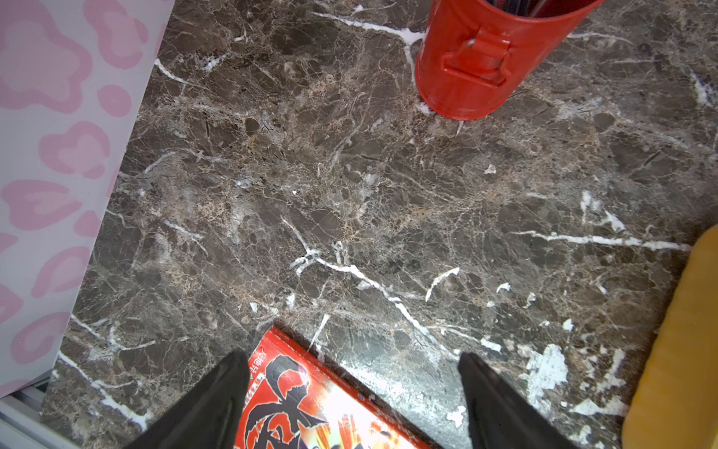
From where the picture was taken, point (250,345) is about 252 mm away.
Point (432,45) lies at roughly 181 mm from the camera.
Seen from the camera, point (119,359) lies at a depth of 266 mm.
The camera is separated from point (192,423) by 64 mm.
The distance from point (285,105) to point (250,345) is 229 mm.
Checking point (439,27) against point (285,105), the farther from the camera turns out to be point (285,105).
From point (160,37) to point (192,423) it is 361 mm.
